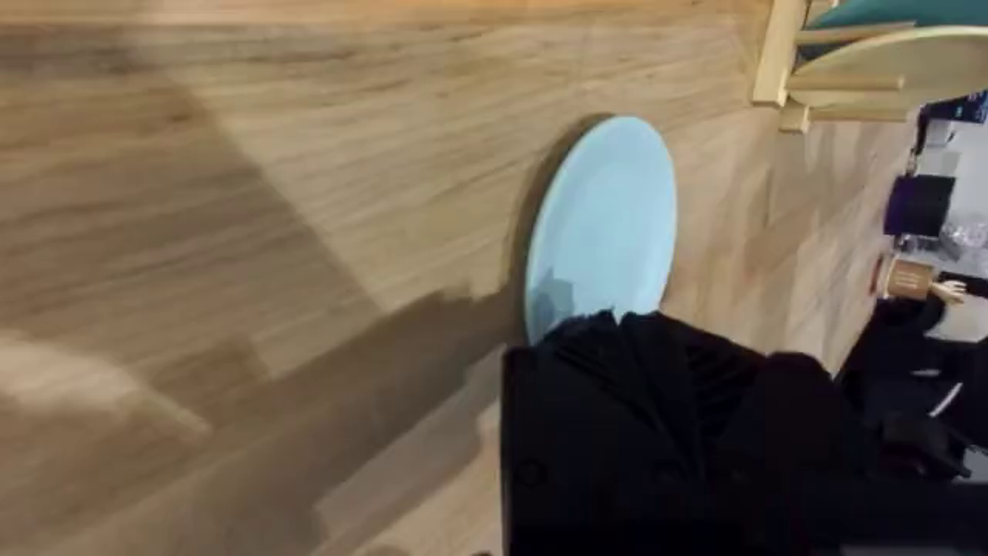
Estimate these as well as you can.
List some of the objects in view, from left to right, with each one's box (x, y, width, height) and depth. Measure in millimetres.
- beige plate: [790, 26, 198, 84], 300 mm
- brown cup: [885, 258, 51, 43], 936 mm
- clear plastic bag: [940, 213, 48, 37], 2229 mm

